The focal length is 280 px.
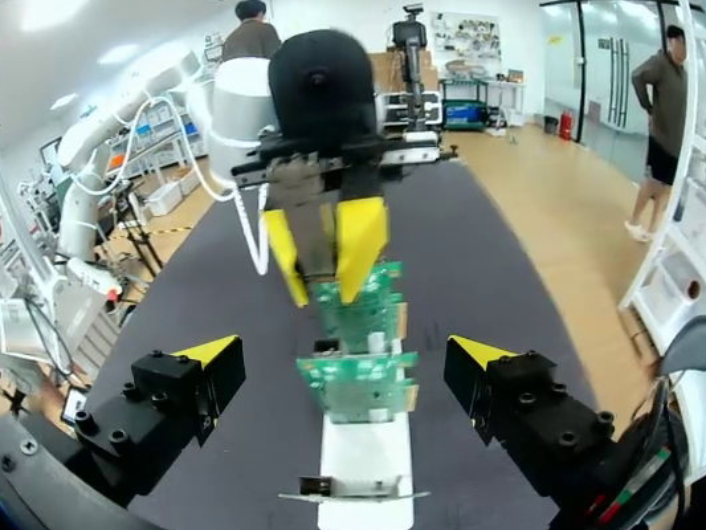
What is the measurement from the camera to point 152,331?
358 mm

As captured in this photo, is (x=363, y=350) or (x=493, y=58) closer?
(x=363, y=350)

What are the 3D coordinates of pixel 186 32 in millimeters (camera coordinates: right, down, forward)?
(-2642, -3537, 2596)

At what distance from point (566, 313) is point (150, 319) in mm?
1529

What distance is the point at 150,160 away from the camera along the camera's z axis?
3890 mm

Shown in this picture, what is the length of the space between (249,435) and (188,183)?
3.501 meters

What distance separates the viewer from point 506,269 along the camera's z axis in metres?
0.372

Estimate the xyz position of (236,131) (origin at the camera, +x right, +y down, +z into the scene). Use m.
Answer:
(-0.137, -0.153, 0.280)

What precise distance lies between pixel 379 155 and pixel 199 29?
486.0 cm

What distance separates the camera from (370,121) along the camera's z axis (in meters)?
0.163

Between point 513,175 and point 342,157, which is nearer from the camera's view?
point 342,157

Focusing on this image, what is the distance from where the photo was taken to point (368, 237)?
4.50 inches

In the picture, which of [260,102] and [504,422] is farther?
[260,102]

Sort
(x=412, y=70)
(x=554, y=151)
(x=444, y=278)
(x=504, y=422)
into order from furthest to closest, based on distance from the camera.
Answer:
(x=554, y=151)
(x=412, y=70)
(x=444, y=278)
(x=504, y=422)

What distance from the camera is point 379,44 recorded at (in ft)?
9.135

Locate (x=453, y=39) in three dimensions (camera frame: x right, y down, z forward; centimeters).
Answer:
(138.1, -303.3, 268.7)

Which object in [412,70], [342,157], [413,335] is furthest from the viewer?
[412,70]

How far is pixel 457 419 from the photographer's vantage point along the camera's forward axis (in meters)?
0.232

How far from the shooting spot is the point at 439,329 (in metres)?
0.320

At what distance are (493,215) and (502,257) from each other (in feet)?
0.417

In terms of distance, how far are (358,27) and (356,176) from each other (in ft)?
12.744

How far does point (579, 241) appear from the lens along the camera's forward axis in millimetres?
1377

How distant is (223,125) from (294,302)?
0.832 feet
